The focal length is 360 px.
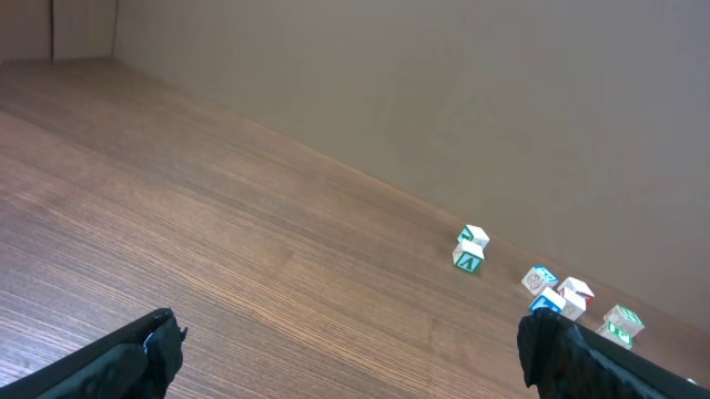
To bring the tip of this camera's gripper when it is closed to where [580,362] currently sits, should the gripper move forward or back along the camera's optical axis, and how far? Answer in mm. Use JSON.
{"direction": "back", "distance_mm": 22}

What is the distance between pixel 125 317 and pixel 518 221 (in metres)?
0.58

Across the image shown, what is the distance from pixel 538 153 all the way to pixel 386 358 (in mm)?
422

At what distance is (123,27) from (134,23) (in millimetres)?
24

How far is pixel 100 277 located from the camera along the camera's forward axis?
0.27 m

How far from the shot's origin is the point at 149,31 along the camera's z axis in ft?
2.00

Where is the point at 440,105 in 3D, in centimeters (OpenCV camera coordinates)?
(13.5, -14.9, 56.8)

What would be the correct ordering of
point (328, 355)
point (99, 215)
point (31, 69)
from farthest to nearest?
point (31, 69)
point (99, 215)
point (328, 355)

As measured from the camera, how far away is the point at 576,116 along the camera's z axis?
0.54m

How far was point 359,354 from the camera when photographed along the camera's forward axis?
309 mm

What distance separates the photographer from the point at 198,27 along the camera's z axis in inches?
23.29

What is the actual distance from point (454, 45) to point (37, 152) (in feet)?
1.73

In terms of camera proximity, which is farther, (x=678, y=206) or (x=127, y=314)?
(x=678, y=206)

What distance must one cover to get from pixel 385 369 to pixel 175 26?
0.62 m

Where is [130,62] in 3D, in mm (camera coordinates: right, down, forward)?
(-404, -247, 640)

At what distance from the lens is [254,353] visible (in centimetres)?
27.2

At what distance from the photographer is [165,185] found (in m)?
0.40

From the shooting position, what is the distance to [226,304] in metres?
0.30

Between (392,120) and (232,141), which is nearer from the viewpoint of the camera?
(232,141)

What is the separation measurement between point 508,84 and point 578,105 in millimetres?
106

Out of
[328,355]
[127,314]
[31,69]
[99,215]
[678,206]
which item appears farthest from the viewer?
[678,206]

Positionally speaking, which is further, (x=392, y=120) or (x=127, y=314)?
(x=392, y=120)

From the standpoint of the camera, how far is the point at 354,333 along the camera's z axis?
1.071ft

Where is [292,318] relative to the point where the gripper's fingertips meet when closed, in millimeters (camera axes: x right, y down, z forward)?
(-54, 69, 217)

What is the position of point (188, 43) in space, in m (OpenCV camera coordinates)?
(-0.284, -0.266, 0.607)

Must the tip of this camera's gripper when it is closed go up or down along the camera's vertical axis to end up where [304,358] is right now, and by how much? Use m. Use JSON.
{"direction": "down", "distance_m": 0.092}

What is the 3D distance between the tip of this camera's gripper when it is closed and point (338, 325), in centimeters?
24.6
